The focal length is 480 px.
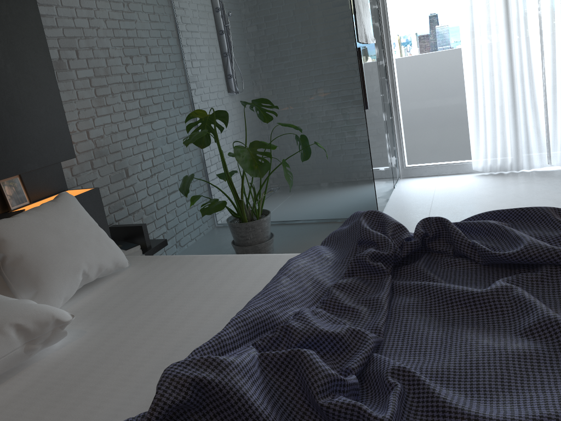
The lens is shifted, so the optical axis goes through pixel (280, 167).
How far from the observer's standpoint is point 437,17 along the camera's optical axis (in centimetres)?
431

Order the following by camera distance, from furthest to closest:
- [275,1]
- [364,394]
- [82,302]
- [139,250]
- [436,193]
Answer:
[436,193], [275,1], [139,250], [82,302], [364,394]

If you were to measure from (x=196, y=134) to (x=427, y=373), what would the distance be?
2110mm

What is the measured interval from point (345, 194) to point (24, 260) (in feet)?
7.76

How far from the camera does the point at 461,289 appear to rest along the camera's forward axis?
1251 millimetres

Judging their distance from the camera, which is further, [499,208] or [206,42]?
[206,42]

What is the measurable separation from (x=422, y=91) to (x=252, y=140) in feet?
5.74

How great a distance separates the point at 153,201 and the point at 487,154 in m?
2.91

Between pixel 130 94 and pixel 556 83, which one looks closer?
pixel 130 94

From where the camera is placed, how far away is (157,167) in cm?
347

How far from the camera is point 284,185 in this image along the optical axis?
12.6 ft

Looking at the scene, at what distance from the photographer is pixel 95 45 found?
299 cm

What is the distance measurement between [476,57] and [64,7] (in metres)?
3.23

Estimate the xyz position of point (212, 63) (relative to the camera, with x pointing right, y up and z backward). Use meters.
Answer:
(-0.54, 0.82, -3.81)

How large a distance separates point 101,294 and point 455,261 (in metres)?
1.37

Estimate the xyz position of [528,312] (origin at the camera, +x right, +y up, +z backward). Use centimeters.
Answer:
(57, -33, -111)

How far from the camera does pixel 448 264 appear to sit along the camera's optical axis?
1480 millimetres

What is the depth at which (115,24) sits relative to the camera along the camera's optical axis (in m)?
3.18

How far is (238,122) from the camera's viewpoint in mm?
3848

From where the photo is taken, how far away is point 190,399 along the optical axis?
866 mm

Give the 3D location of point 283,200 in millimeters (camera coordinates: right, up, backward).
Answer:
(24, -269, -3874)

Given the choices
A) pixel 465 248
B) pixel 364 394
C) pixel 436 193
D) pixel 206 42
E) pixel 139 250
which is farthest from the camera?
pixel 436 193

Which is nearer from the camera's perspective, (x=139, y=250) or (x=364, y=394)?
(x=364, y=394)
